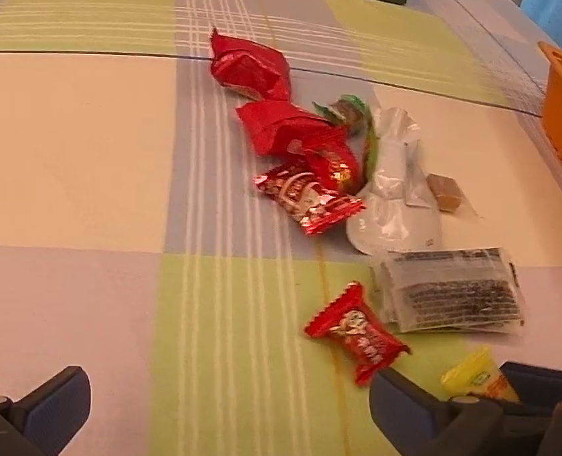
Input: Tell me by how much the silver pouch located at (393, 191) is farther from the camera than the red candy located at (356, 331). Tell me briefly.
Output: Approximately 2.4 in.
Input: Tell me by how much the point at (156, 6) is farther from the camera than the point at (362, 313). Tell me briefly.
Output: Approximately 6.9 in.
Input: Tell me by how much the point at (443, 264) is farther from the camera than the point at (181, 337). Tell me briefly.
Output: Approximately 1.3 in.
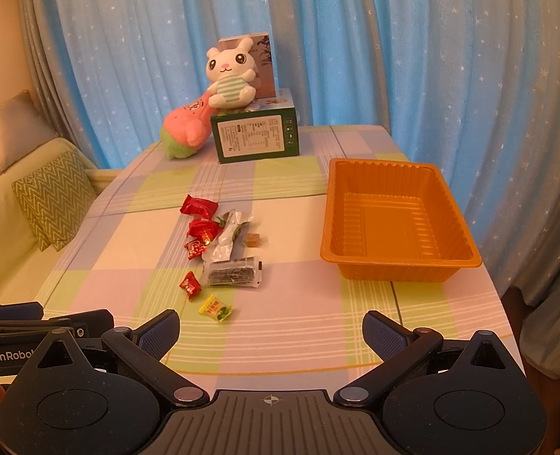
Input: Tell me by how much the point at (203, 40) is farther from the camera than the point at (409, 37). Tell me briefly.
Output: Approximately 7.9 in.
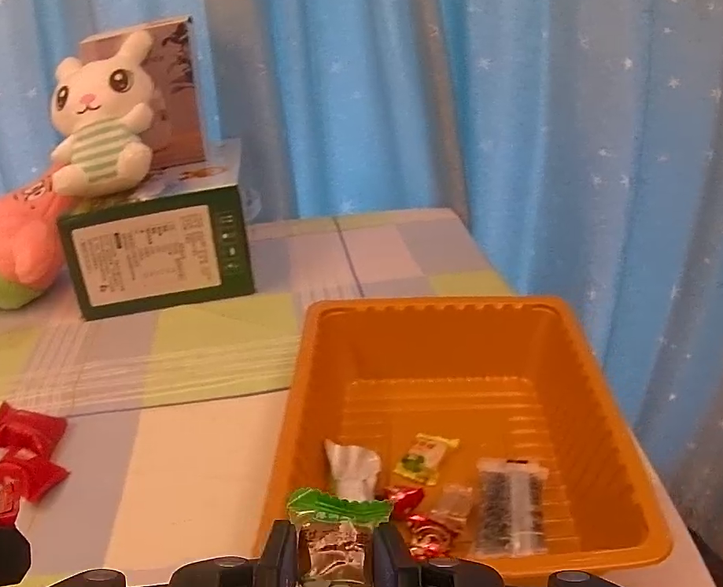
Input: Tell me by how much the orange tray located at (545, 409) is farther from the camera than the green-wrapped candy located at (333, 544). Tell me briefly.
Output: Approximately 12.5 in.
